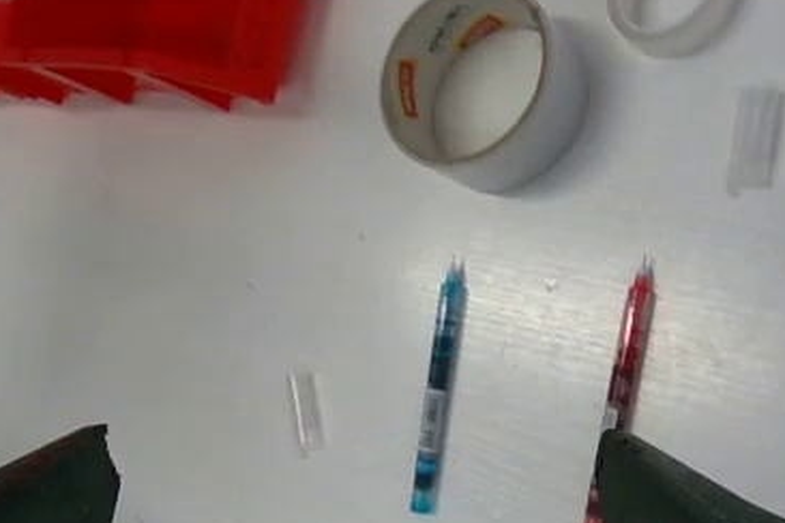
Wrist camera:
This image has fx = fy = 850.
Before grasping the red pen at [635, 324], does the gripper need to go left? (yes/no) no
Determine whether the blue pen at [455, 284] is within 13 centimeters of the end-effector fingertips. (yes/no) no
Distance the end effector must still advance to draw level with the red pen at [635, 324]? 15.2 centimeters
